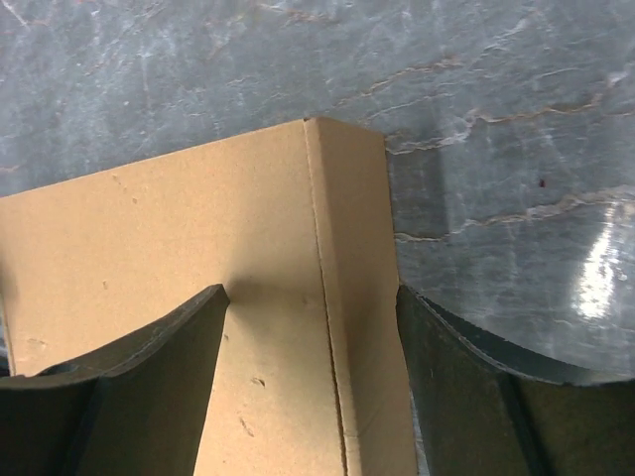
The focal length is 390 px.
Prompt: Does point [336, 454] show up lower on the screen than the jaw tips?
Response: Yes

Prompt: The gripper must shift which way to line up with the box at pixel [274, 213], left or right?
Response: Left

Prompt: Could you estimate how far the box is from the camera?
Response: 135 mm

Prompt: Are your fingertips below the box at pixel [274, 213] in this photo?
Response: Yes

